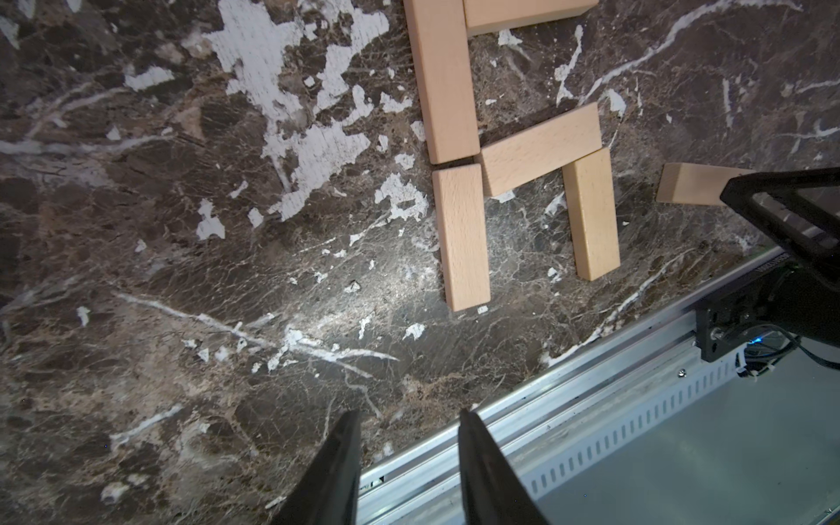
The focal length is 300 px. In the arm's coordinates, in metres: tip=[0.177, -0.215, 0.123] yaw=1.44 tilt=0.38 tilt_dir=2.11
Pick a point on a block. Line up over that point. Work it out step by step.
Block: pixel (517, 159)
Going straight down, the gripper lands at: (362, 302)
Offset right in the image ~ 0.100 m
Offset up in the image ~ 0.087 m
Image right, in the arm's axes = (cos(yaw), sin(yaw)) = (cos(1.44), sin(1.44)) = (0.130, 0.991)
Image up, in the arm's axes = (-sin(yaw), cos(yaw)) = (-0.991, 0.130)
Move = offset right * image right + offset up * image up = 0.100 * (0.130, 0.991) + 0.087 * (-0.991, 0.130) = (-0.073, 0.110) m
New position = tip + move = (0.177, -0.215) + (-0.073, 0.110) = (0.104, -0.105) m
Distance to move = sqrt((-0.073)**2 + 0.110**2) = 0.132 m
Lined up already (within 0.02 m)? 0.132 >= 0.02, so no
